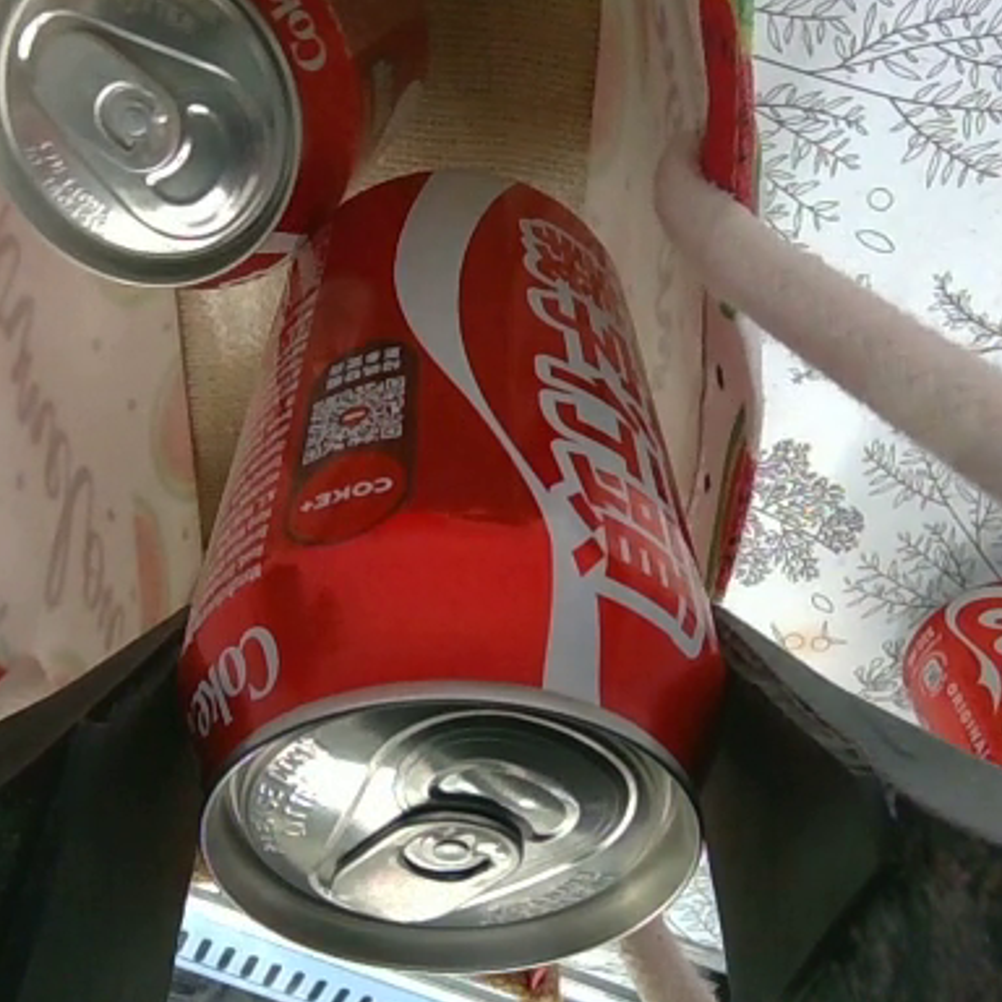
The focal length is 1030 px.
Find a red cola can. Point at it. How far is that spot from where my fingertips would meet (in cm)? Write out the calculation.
Where the fingertips would meet: pixel (453, 612), depth ≈ 14.9 cm
Red cola can: pixel (452, 666), depth ≈ 9.5 cm
Ahead = object depth - fingertip depth = 9.5 - 14.9 = -5.4 cm
Right of the fingertips ≈ 0.0 cm
Down from the fingertips ≈ -0.2 cm
Total distance = √(ahead² + right² + down²) = √((-5.4)² + 0.0² + (-0.2)²) = 5.4 cm
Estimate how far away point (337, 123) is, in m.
0.16
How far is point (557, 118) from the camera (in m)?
0.27
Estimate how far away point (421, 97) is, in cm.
26.1
